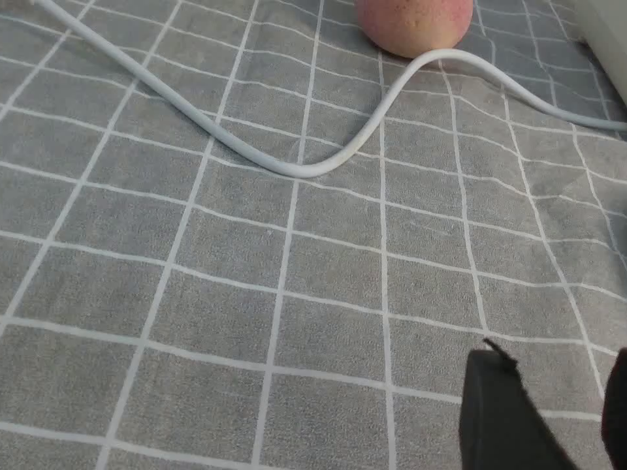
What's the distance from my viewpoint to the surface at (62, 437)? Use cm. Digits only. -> 18.9
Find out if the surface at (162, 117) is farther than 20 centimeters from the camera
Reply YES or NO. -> YES
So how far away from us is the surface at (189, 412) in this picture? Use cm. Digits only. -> 20.6
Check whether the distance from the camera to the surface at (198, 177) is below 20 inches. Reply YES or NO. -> YES
